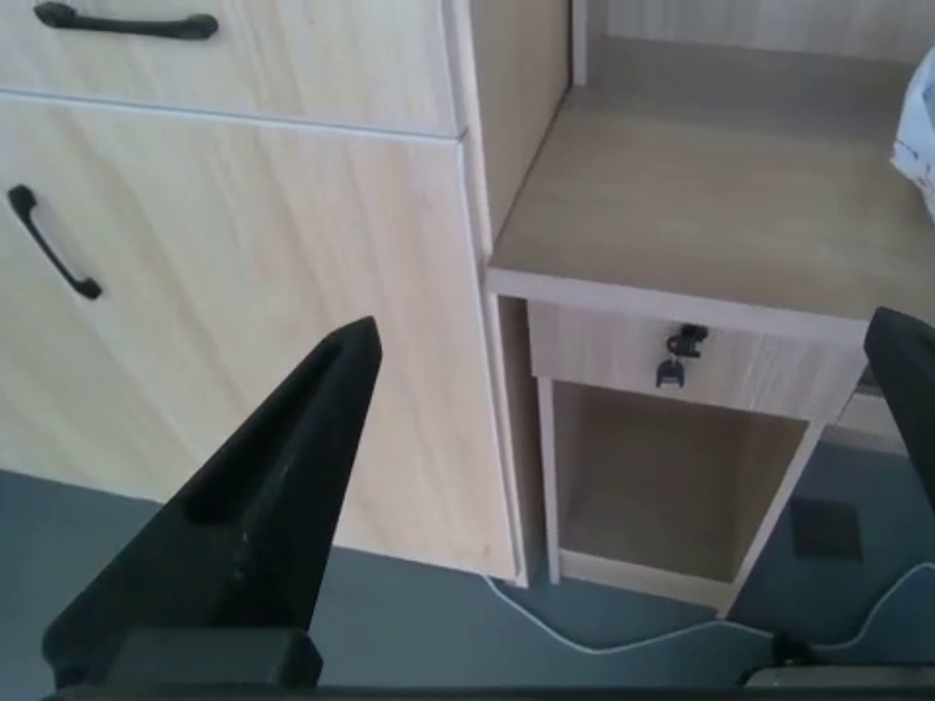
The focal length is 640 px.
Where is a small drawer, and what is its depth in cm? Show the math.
Pixel: (758, 372)
Edge pixels: (531, 335), (854, 388)
Size in the image = √((854 - 531)² + (388 - 335)²) = 327 px
Actual size ≈ 28.7 cm
Depth = focal length · actual size / size in the image = 640 · 28.7 / 327 = 56.2 cm
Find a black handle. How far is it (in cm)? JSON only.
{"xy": [22, 197], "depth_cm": 53.4}
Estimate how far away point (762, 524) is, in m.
0.771
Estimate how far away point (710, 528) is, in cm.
98.7
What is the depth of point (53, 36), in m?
0.430
